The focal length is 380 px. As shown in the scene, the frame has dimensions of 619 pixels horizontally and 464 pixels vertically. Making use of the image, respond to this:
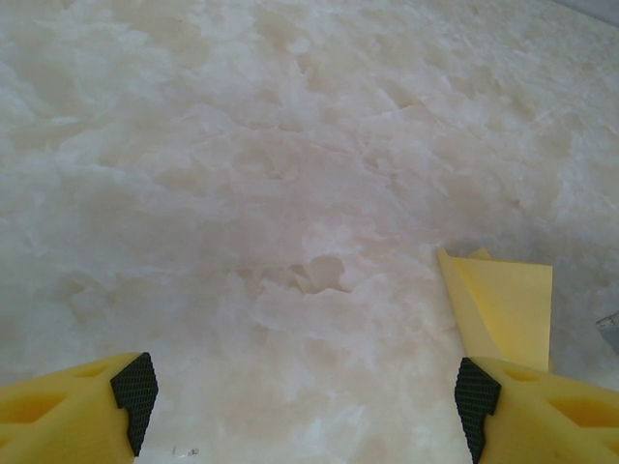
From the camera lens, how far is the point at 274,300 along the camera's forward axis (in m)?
0.244

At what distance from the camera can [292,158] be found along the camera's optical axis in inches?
11.30

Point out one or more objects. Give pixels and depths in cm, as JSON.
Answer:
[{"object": "marbled beige tabletop", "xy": [242, 193], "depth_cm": 26.2}]

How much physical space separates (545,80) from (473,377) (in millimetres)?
500

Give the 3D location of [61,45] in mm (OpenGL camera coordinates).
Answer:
(-163, 128, -254)

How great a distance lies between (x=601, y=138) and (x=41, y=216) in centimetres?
57.1

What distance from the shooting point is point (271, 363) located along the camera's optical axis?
0.229m

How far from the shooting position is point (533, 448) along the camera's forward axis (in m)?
0.065

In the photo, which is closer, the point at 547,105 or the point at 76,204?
the point at 76,204

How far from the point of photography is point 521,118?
1.344 ft

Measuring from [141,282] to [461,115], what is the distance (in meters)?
0.330

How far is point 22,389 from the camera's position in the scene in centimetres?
7.2

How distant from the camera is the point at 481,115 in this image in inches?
15.20

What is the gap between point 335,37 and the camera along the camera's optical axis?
351 millimetres

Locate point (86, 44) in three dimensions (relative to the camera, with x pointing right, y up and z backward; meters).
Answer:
(-0.150, 0.132, -0.261)

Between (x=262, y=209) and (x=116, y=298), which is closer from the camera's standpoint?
(x=116, y=298)

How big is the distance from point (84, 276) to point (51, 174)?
66 millimetres
